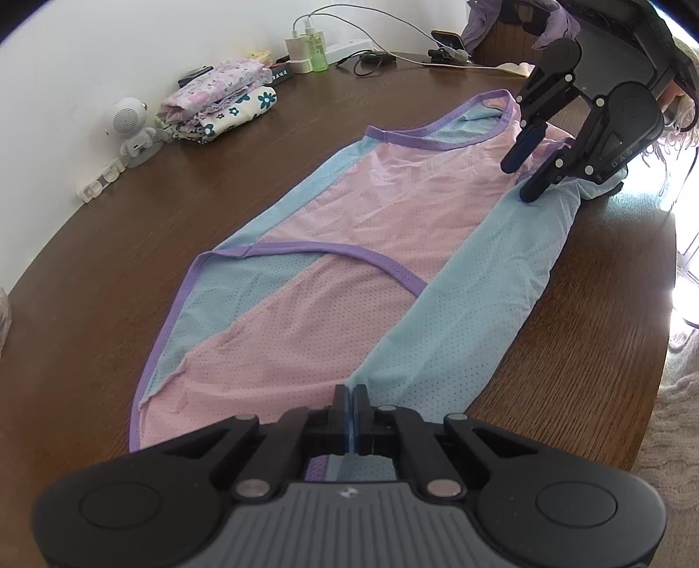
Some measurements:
1. Looking at this photo, what's the depth of pixel <501, 118>? In mm, please. A rough figure will do. Number only.
303
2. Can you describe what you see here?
A pink and light blue garment with purple trim is spread on a dark brown wooden table, with a black gripper in the foreground, another at its far end, and folded patterned cloths, a small white figure and charging cables near the wall.
3. How far does the camera sit from the desk at <109, 262>? In mm, please. A rough figure will do. Number only.
299
4. Does the gap between the lens and pixel <210, 434> exceed 100 millimetres?
no
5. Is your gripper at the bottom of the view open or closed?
Closed, or nearly so
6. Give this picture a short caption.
Robot grippers handling a pastel garment
